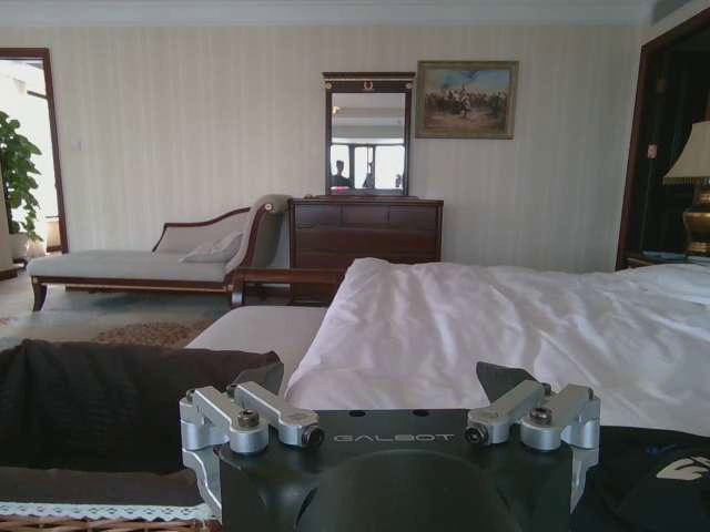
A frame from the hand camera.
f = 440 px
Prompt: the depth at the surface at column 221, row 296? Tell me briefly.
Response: The range from the camera to the surface at column 221, row 296 is 128.7 in.

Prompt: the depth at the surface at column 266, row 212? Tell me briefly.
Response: The range from the camera to the surface at column 266, row 212 is 115.4 in.

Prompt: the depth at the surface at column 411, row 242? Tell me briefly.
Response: The range from the camera to the surface at column 411, row 242 is 124.5 in.

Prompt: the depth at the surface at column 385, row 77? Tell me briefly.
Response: The range from the camera to the surface at column 385, row 77 is 132.0 in.

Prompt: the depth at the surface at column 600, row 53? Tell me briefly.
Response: The range from the camera to the surface at column 600, row 53 is 130.6 in.

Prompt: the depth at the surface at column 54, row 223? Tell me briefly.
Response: The range from the camera to the surface at column 54, row 223 is 166.0 in.

